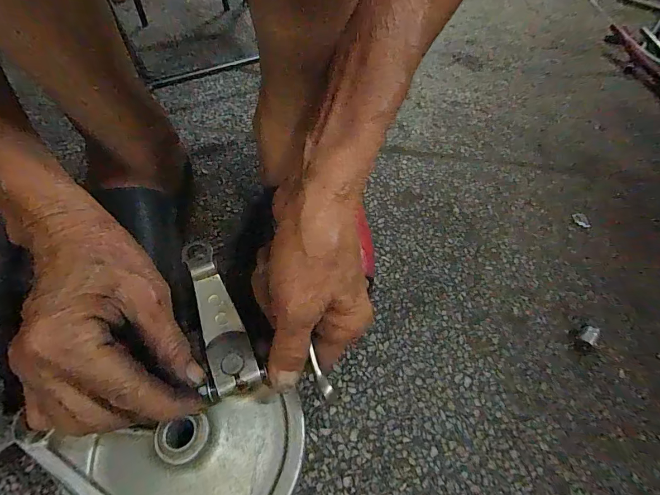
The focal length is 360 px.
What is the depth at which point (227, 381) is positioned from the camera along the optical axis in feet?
0.69

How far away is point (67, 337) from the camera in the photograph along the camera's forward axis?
0.17 metres

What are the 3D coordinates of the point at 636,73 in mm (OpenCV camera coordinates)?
(471, -267, 551)

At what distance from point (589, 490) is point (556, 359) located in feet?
0.29

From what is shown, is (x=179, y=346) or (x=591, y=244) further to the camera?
(x=591, y=244)

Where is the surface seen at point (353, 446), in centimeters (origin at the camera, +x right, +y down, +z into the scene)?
(1.7, 14.1, 25.7)

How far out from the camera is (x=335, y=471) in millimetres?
248

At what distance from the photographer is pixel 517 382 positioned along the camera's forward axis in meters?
0.29

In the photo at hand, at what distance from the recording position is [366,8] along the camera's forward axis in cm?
18.6

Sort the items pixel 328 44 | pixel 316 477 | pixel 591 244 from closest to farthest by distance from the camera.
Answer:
pixel 328 44, pixel 316 477, pixel 591 244

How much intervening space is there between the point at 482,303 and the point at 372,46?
0.23m

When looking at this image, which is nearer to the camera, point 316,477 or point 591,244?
point 316,477

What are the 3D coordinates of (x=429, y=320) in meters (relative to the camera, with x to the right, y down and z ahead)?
(0.085, 0.063, 0.310)

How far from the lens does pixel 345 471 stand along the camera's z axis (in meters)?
0.25

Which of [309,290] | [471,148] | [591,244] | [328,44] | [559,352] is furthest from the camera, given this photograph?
[471,148]

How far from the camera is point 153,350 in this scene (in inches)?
7.73

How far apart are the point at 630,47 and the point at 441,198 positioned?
0.50 m

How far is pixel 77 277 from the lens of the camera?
18.0cm

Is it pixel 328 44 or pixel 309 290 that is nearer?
pixel 309 290

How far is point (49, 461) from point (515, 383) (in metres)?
0.32

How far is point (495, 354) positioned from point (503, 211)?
0.16 metres

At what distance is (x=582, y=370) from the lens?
0.964 ft

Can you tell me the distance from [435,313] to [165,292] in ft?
0.71
